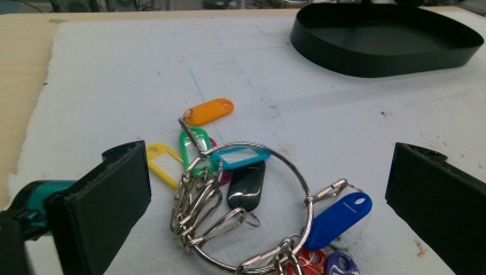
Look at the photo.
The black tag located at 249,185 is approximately 2.1 centimetres in width.
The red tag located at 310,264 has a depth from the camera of 13.7 centimetres.
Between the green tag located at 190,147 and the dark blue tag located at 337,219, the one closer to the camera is the dark blue tag.
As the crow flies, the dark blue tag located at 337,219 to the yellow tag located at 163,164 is 11.8 centimetres.
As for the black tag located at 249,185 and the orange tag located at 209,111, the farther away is the orange tag.
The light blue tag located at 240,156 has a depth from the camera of 17.9 centimetres.
